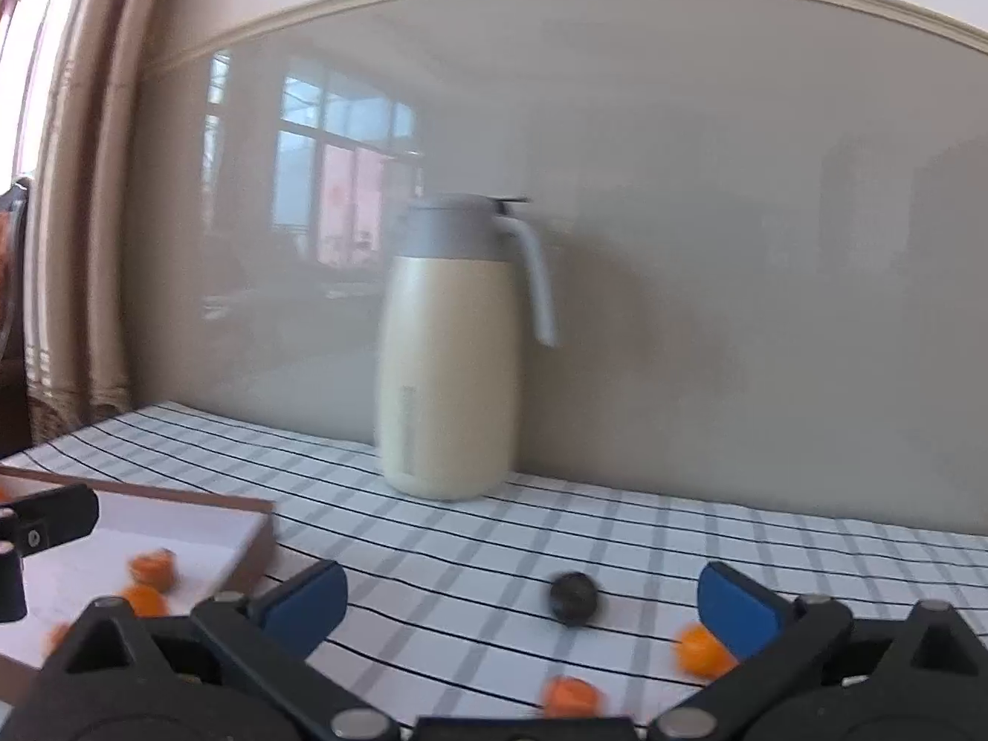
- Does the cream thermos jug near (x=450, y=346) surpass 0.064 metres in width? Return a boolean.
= true
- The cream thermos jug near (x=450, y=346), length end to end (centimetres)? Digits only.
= 26.6
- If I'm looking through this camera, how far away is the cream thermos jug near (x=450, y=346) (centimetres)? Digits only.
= 46.2
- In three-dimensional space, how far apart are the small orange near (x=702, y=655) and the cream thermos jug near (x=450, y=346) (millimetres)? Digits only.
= 312
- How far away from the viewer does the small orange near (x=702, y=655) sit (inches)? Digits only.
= 11.2
